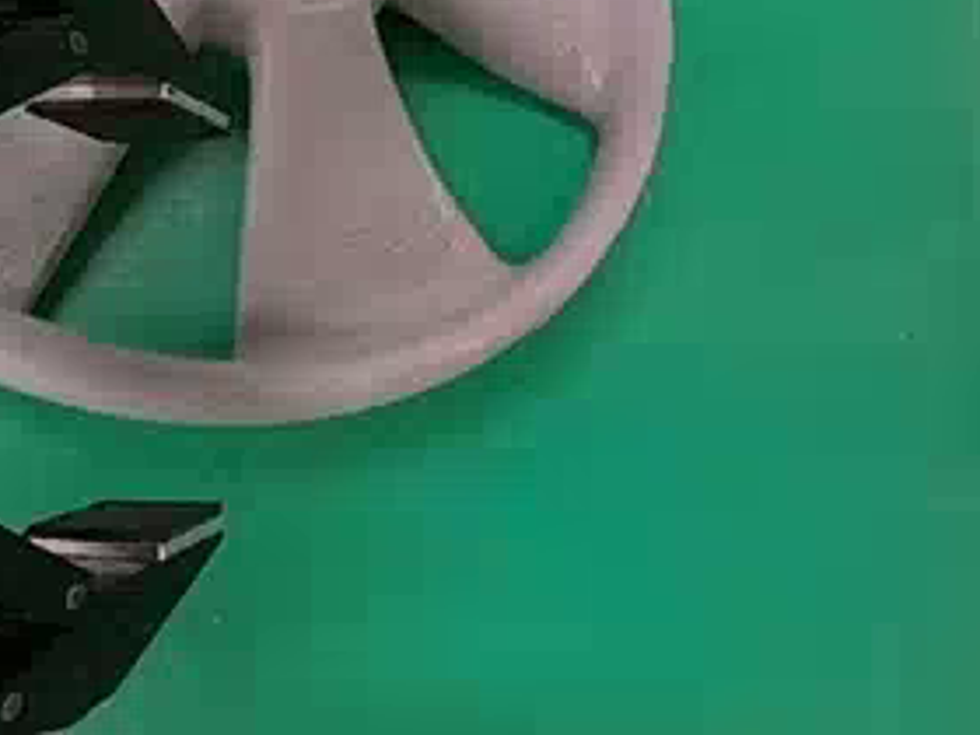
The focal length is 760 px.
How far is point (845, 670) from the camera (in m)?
0.369
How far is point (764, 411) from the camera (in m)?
0.371
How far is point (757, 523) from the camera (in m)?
0.360
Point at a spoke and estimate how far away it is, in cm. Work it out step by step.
Location: (372, 260)
Opposite edges: (319, 13), (378, 329)
Size in pixels = √((378 - 319)² + (329 - 13)²) = 321 px
Real size ≈ 12.6 cm
Distance from the camera = focal length · real size / size in pixels = 760 · 12.6 / 321 = 29.8 cm
